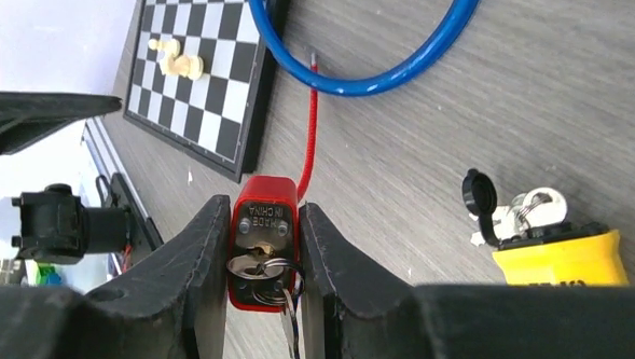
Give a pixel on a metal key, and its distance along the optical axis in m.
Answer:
(251,266), 0.122 m

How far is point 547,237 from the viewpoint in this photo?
0.215 metres

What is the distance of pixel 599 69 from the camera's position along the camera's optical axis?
0.226m

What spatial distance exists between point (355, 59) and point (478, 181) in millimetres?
141

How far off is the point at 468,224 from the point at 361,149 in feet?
0.305

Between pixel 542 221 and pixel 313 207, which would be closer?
pixel 313 207

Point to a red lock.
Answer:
(262, 224)

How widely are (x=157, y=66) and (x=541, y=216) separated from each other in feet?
1.537

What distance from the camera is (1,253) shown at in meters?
0.488

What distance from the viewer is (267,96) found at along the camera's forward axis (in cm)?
40.7

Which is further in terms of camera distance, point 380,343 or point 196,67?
point 196,67

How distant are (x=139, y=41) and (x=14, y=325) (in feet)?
2.099

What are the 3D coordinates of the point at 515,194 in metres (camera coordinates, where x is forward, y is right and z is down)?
(0.253, 0.103, 0.007)

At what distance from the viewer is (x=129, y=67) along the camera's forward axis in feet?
2.185

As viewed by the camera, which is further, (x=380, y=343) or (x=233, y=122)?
(x=233, y=122)

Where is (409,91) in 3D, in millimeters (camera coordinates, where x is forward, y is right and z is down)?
(305, 58, -57)

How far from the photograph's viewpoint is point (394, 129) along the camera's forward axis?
12.29 inches

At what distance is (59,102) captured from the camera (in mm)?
184

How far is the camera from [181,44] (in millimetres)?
502
